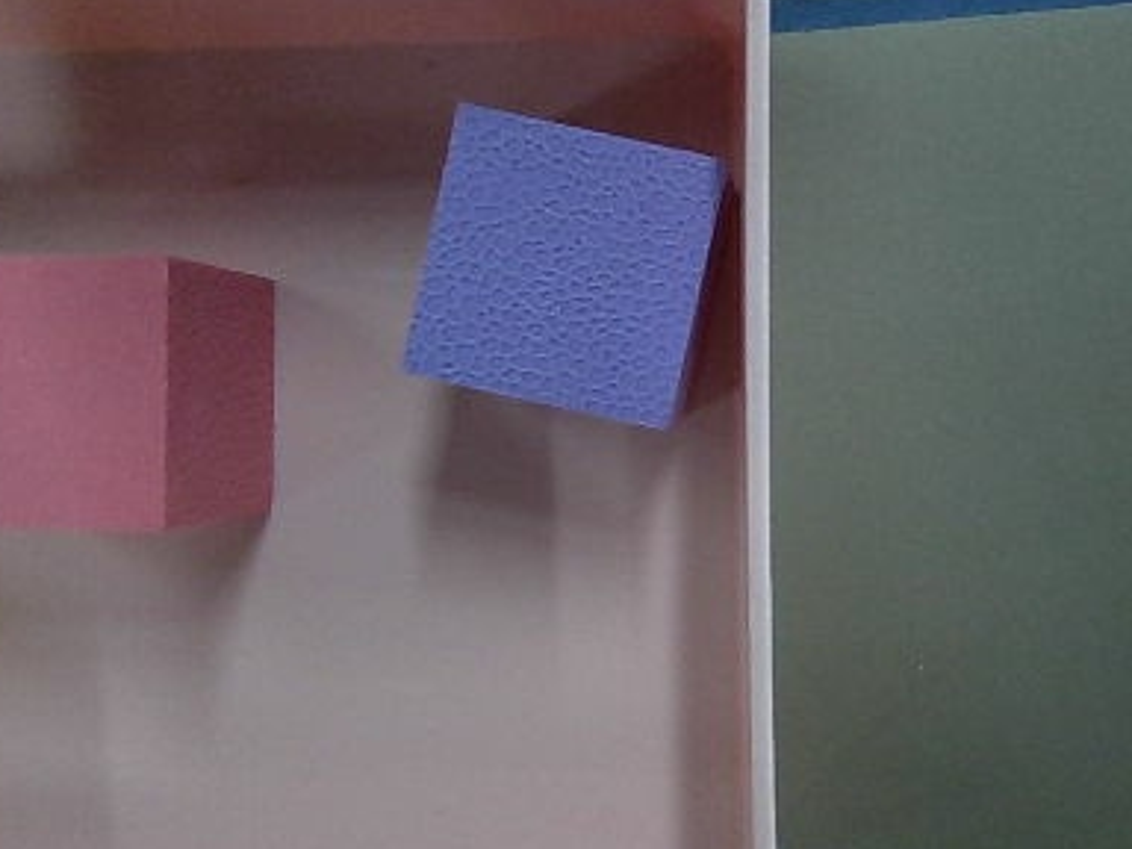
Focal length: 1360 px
If I want a cropped picture showing the purple block at 570,231 without the red block at 72,390, should I cut from the right or left side?
=> left
If the image were flipped only top to bottom, which side of the purple block at 570,231 would the red block at 72,390 be on, right or left?
=> left
